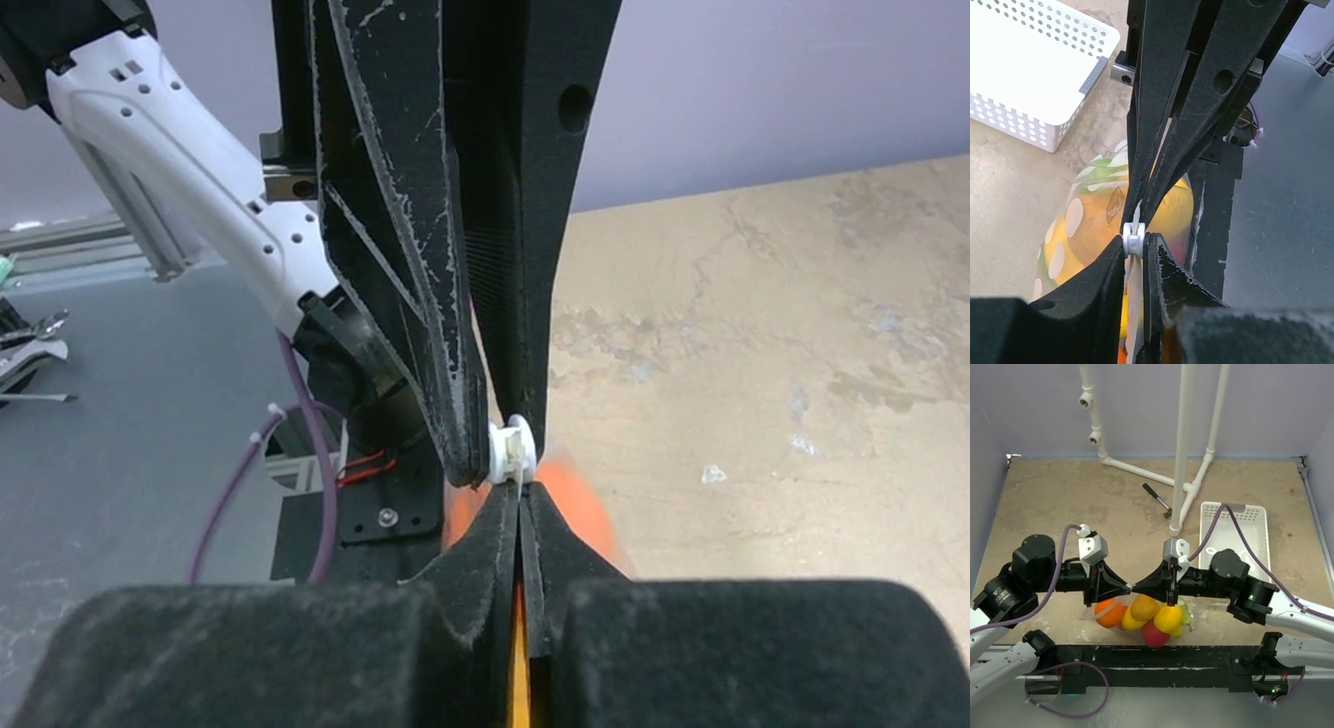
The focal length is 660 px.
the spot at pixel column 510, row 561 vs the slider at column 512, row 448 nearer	spot at pixel column 510, row 561
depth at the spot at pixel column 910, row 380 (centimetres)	48
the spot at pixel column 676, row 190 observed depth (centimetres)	71
